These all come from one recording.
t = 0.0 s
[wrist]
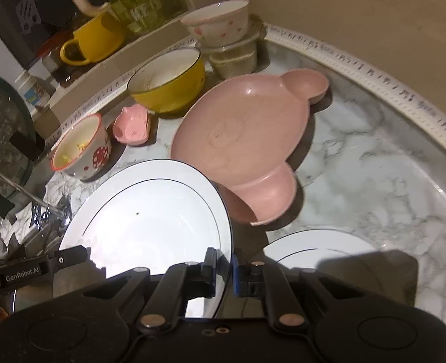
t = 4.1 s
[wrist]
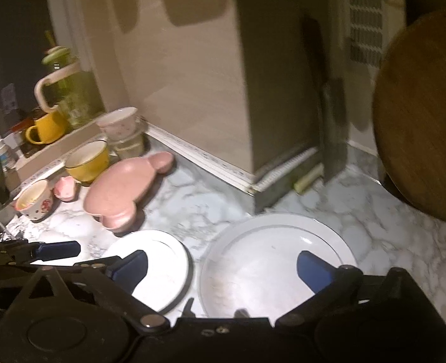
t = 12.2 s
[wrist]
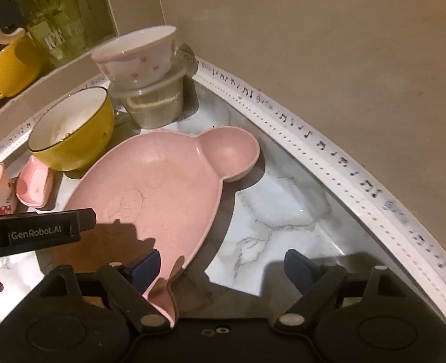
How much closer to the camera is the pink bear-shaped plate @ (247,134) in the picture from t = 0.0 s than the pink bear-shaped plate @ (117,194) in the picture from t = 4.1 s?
20.1 centimeters.
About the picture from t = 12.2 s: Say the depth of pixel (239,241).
20.6 centimeters.
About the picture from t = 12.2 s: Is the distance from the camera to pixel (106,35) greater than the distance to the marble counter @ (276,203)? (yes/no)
Yes.
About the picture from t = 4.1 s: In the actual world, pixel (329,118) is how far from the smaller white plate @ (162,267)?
37.9 centimeters.
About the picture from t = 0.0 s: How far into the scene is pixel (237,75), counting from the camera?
38.6 centimeters.
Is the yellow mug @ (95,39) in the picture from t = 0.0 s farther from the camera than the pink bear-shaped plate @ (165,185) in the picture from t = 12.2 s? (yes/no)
Yes.
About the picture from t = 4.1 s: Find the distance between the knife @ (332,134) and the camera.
40.8 centimeters.
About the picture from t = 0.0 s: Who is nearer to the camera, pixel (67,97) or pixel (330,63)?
Pixel (330,63).
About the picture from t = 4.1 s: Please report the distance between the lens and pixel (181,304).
28.9 centimeters.
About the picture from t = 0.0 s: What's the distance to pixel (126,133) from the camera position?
38.2 centimeters.
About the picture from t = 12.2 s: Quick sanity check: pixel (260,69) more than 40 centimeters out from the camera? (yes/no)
No.
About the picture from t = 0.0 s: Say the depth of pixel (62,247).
19.7 centimeters.
